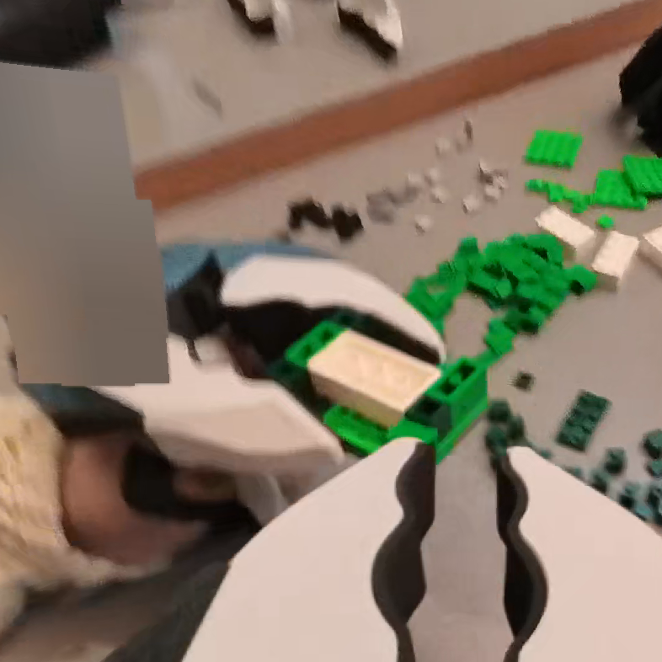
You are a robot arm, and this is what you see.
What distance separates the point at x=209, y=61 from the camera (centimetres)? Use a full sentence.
Relative to the camera, the point at x=209, y=61 sits at a depth of 56.2 centimetres.
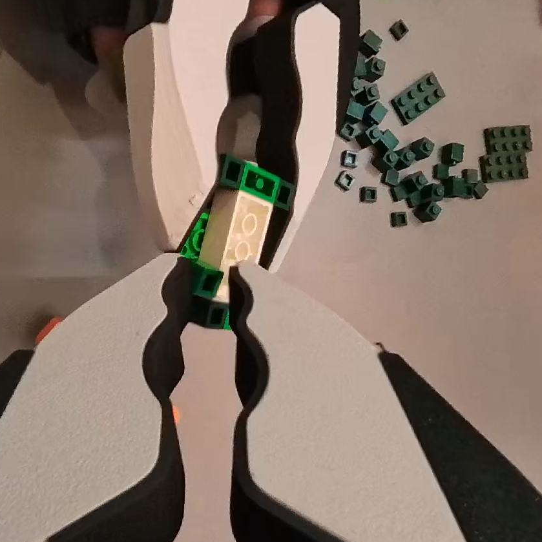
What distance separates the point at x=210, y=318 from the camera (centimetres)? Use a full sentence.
Relative to the camera, the point at x=210, y=318 sits at a depth of 14.9 centimetres.
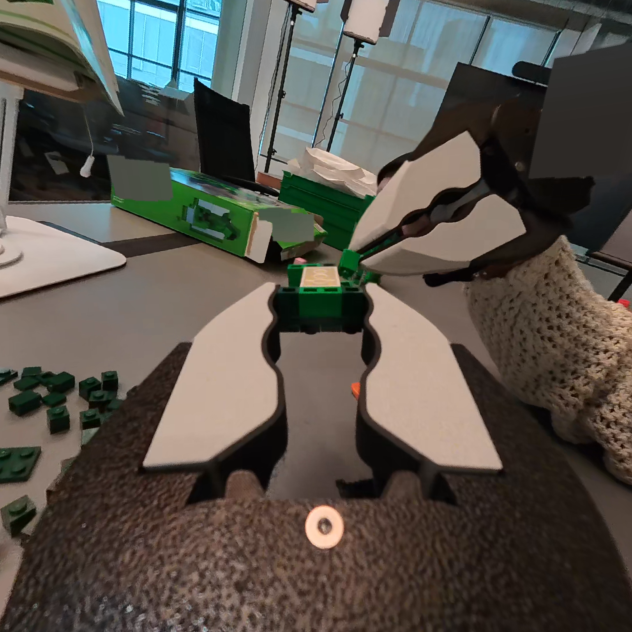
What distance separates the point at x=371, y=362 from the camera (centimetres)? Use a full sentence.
Relative to the camera, the point at x=371, y=362 sits at a depth of 9.2 centimetres.
